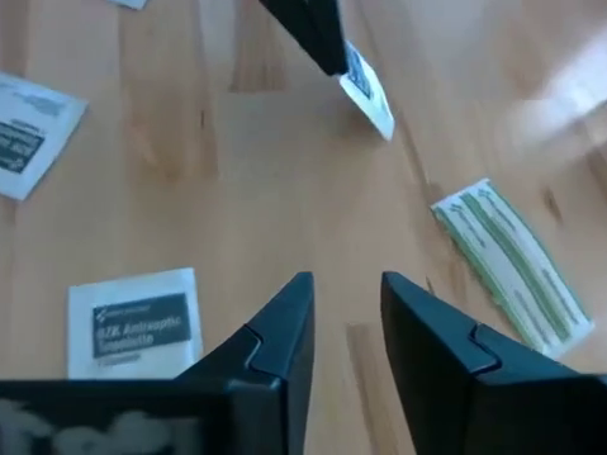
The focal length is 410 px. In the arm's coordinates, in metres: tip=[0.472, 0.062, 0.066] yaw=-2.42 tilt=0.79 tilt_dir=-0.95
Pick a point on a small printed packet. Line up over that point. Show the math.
Small printed packet: at (28, 117)
Spot straight below the gripper: (324, 338)
Gap right in the picture ≈ -0.140 m
Gap up in the picture ≈ 0.095 m
Picture right, in the arm's axes = (cos(yaw), sin(yaw)) = (cos(-2.42), sin(-2.42)) = (-0.751, -0.661)
Picture up, in the arm's axes = (-sin(yaw), cos(yaw)) = (0.661, -0.751)
Move = gap right * picture right + gap up * picture up = -0.140 * (-0.751, -0.661) + 0.095 * (0.661, -0.751) = (0.168, 0.021) m
Target = tip + move = (0.472, 0.062) + (0.168, 0.021) = (0.640, 0.083) m
Distance to move = sqrt(0.168^2 + 0.021^2) = 0.169 m
Already lined up (within 0.02 m)? 0.169 >= 0.02, so no
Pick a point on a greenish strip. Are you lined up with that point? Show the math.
Greenish strip: at (515, 256)
Spot straight below the gripper: (324, 338)
Gap right in the picture ≈ 0.095 m
Gap up in the picture ≈ 0.042 m
Picture right, in the arm's axes = (cos(yaw), sin(yaw)) = (cos(-2.42), sin(-2.42)) = (-0.751, -0.661)
Picture up, in the arm's axes = (-sin(yaw), cos(yaw)) = (0.661, -0.751)
Move = gap right * picture right + gap up * picture up = 0.095 * (-0.751, -0.661) + 0.042 * (0.661, -0.751) = (-0.044, -0.094) m
Target = tip + move = (0.472, 0.062) + (-0.044, -0.094) = (0.428, -0.032) m
Distance to move = sqrt((-0.044)^2 + (-0.094)^2) = 0.104 m
Lined up (within 0.02 m)? 0.104 >= 0.02, so no
